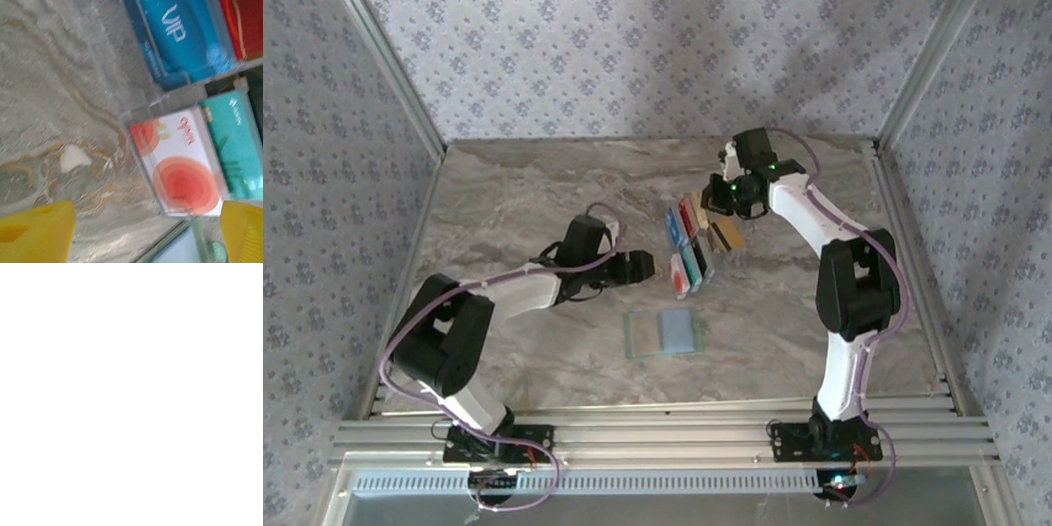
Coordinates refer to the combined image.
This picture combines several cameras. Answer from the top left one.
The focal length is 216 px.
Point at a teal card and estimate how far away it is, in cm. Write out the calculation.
Position in the image: (235, 148)
Endpoints: (215, 148), (259, 137)
Size in pixels = sqrt((259 - 215)**2 + (148 - 137)**2) = 45 px
Real size ~ 3.1 cm
Depth = focal length * real size / size in pixels = 216 * 3.1 / 45 = 14.9 cm
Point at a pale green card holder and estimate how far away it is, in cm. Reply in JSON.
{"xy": [186, 252], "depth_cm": 19.7}
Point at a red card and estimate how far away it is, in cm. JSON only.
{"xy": [254, 25], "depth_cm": 13.4}
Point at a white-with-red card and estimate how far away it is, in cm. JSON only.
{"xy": [183, 165], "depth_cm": 15.8}
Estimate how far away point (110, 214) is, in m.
0.160
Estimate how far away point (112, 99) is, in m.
0.170
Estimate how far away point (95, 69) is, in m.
0.163
